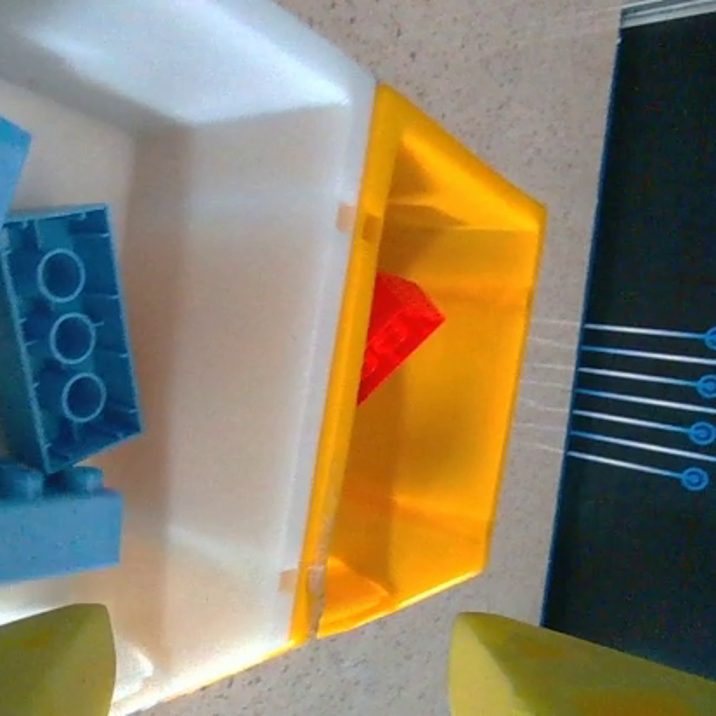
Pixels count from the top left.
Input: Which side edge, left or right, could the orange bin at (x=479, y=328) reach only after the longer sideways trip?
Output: left
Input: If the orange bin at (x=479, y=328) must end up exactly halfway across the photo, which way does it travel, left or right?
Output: left
